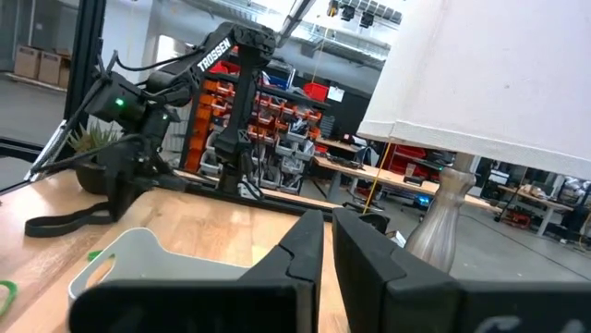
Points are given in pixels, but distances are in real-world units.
Question: How far is point (225, 150) located from point (123, 291)?
Answer: ~0.7 metres

Question: How far is point (372, 40) located from point (506, 203)?
Answer: ~3.2 metres

Question: How far is point (487, 256) located from point (203, 121)?
Answer: ~3.4 metres

Question: Depth of point (372, 40) from the viewer?
Answer: ~4.7 metres

Question: Camera-to-point (296, 137) range?
Answer: ~2.2 metres

Question: Which sits in front relative to the camera, point (123, 291) or point (506, 203)?
Answer: point (123, 291)

Question: How far does point (225, 150) lie from the point of view of this shot?
Answer: ~0.7 metres

